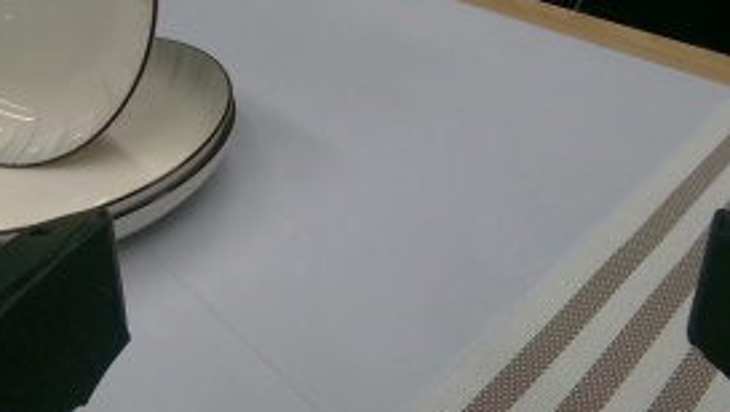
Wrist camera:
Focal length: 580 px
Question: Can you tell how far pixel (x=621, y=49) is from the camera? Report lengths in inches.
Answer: 17.9 in

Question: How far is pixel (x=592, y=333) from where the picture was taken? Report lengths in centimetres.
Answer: 22.5 cm

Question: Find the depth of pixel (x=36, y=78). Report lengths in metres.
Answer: 0.298 m

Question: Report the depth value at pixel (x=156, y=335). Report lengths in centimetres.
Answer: 22.7 cm

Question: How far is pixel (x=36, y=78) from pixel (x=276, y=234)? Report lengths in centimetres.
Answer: 15.4 cm

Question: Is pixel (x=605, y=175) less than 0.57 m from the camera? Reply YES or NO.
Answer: YES

